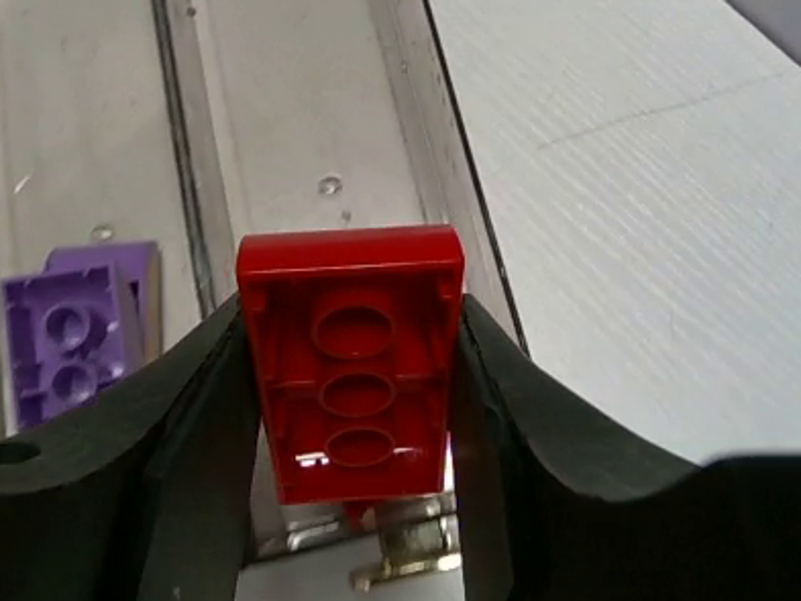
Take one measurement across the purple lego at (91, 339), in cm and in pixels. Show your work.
Real span ≈ 3.4 cm
Edge pixels: (8, 354), (139, 332)
Apparent span = √((139 − 8)² + (354 − 332)²) = 133 px
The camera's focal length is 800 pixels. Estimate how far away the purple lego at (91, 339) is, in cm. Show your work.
Depth = focal length × real span ÷ apparent span = 800 × 3.4 ÷ 133 = 20.5 cm
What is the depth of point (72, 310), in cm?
22.0
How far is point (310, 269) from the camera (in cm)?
11.7
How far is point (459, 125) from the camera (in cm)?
22.1
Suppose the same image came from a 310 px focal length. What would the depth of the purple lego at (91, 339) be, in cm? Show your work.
Depth = focal length × real span ÷ apparent span = 310 × 3.4 ÷ 133 = 7.9 cm
